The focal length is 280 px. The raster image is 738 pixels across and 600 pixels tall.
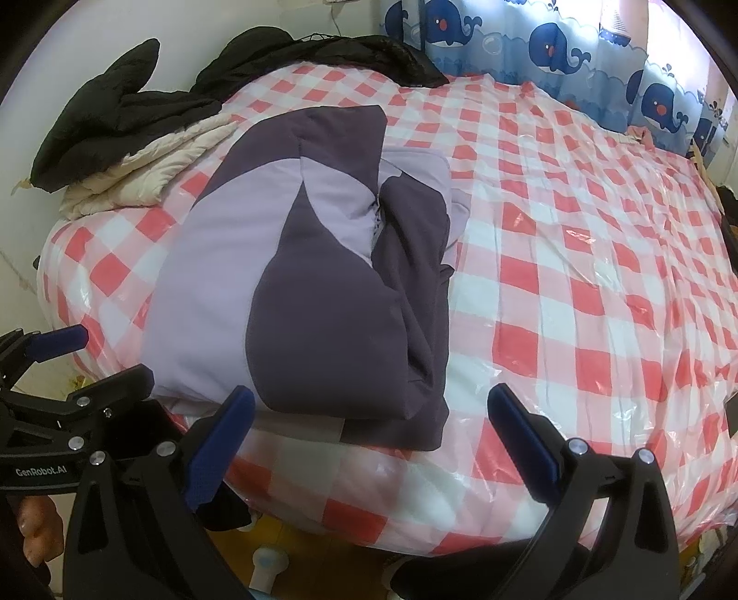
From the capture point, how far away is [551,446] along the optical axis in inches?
2.56

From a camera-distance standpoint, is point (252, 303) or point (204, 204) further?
point (204, 204)

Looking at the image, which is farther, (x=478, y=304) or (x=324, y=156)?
(x=478, y=304)

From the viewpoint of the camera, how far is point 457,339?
0.28 m

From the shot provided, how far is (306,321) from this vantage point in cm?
13.7

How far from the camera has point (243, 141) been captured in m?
0.26

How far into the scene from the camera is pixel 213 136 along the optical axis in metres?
0.42

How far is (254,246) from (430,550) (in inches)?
11.46

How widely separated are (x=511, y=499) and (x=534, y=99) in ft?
3.19

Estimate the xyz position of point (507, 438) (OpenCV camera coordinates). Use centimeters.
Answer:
(5.0, 4.7, 8.7)

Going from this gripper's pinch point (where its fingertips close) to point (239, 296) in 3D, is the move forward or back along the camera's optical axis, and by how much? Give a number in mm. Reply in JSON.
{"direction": "forward", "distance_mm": 27}

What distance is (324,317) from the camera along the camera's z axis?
0.14 meters

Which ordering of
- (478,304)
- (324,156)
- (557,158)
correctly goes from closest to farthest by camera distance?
1. (324,156)
2. (478,304)
3. (557,158)

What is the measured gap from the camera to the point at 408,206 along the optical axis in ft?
0.74

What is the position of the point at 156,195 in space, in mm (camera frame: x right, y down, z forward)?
(-329, -176, 322)

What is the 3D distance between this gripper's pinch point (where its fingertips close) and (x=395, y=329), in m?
0.03

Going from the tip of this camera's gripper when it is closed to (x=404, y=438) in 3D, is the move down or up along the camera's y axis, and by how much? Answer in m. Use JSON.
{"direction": "down", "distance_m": 0.059}

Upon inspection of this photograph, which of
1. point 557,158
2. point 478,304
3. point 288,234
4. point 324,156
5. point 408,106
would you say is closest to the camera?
point 288,234

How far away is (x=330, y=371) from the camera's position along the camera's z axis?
127mm

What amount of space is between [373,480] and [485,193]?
437mm

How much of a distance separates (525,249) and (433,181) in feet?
0.58

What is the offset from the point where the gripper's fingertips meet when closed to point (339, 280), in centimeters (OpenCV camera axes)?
(-1.7, -5.1, 1.9)

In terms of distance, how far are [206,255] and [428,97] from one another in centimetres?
80.5

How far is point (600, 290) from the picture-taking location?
30.3 centimetres

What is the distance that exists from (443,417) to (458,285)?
165 millimetres

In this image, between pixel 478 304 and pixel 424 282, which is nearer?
pixel 424 282

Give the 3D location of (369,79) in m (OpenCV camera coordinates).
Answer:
(0.000, -0.698, 0.658)
